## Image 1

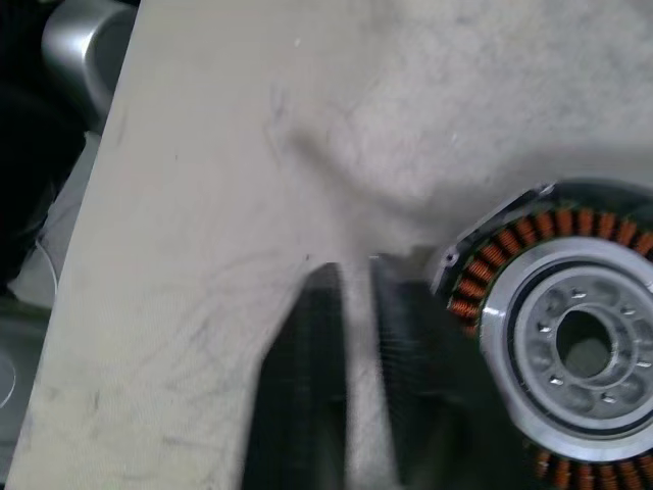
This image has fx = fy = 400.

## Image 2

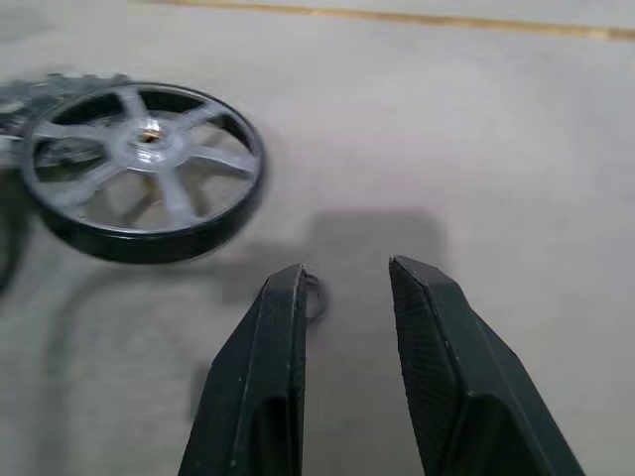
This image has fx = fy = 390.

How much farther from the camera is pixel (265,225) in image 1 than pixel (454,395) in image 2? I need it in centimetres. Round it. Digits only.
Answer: 8
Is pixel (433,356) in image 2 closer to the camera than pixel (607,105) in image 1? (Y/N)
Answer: Y
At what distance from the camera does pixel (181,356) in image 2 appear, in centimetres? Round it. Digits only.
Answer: 11
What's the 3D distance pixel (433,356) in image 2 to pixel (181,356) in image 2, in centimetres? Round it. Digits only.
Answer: 7
